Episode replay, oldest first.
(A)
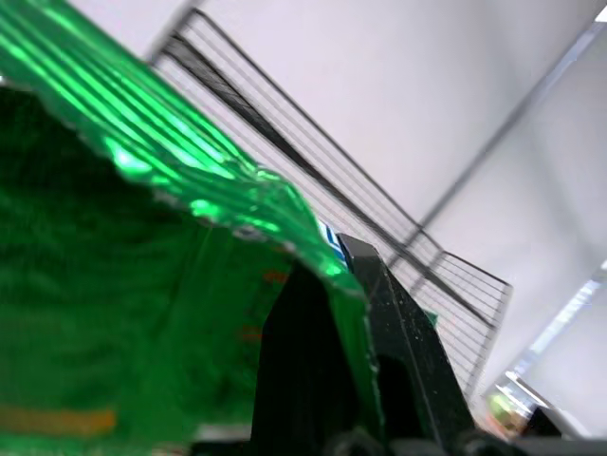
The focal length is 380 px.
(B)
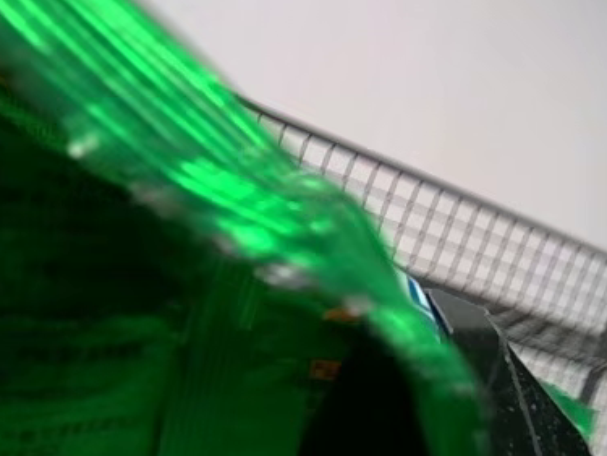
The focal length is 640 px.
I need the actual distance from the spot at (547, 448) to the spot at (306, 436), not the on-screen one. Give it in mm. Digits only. 27
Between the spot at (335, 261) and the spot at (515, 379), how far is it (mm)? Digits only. 25
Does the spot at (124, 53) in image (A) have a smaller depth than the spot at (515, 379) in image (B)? no
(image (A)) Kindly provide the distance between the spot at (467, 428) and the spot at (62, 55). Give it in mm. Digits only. 109
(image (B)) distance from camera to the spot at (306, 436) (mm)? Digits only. 74
